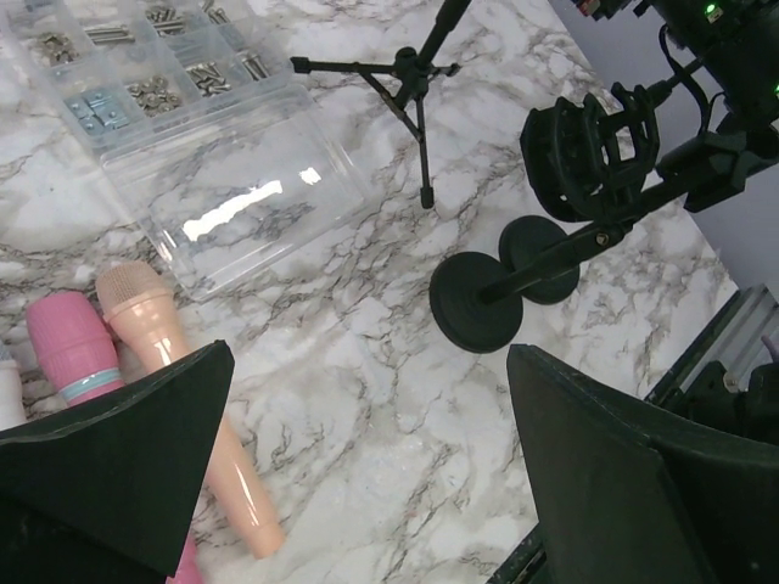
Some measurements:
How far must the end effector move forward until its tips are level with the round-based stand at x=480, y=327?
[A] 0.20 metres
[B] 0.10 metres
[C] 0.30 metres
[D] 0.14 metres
A
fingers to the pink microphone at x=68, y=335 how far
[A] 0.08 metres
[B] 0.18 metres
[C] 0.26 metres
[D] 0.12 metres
C
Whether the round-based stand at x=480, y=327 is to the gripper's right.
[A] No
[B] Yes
B
